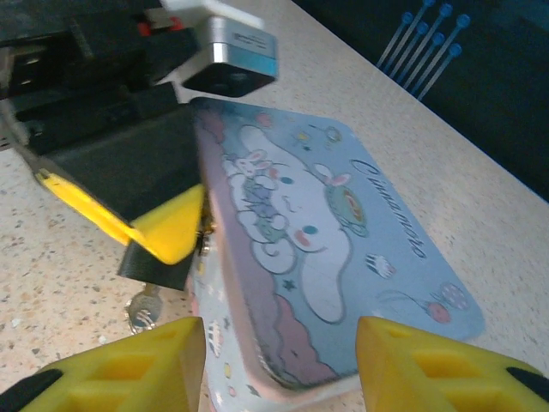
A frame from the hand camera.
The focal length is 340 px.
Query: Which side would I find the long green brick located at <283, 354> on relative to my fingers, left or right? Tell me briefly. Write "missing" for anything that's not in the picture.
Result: missing
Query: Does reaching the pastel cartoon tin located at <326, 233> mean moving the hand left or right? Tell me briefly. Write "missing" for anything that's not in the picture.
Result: right
